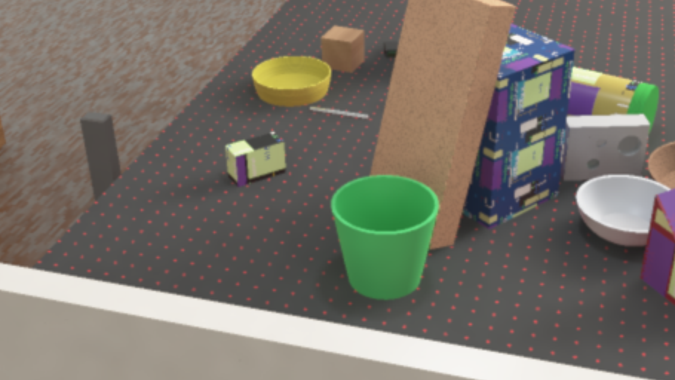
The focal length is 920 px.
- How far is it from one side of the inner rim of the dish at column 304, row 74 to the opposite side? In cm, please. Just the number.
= 9.2
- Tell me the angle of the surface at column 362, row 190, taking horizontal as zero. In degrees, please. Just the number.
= 79
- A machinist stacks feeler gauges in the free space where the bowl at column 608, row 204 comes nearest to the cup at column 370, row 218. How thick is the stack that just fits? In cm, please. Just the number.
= 14.8
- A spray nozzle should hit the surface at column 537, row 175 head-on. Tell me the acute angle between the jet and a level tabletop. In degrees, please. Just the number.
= 0
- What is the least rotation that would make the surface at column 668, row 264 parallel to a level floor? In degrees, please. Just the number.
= 90
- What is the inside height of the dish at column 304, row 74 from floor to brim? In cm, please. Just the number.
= 2.1
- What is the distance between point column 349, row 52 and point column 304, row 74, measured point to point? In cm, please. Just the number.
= 6.2
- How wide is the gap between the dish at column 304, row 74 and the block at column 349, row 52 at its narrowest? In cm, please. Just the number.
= 2.7
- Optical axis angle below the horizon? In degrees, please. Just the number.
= 32
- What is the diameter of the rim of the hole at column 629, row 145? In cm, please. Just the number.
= 2.3
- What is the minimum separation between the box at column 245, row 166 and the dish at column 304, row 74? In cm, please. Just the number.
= 12.6
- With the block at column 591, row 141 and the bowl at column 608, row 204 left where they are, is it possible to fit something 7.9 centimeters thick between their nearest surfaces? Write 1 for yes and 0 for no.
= 0
